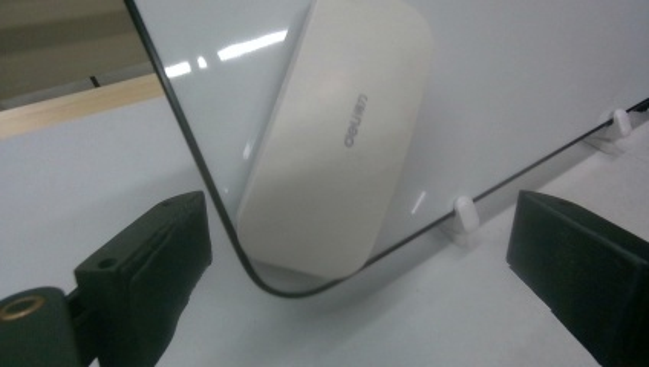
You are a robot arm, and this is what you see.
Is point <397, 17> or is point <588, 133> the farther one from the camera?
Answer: point <588, 133>
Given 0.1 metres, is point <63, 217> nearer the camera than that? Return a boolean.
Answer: false
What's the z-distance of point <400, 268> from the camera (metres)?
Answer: 0.207
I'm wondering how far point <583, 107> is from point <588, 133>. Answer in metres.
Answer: 0.021
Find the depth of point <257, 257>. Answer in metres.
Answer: 0.137
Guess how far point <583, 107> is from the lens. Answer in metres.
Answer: 0.244
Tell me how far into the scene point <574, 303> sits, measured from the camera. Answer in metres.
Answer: 0.070
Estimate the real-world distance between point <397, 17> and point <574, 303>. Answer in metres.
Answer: 0.131
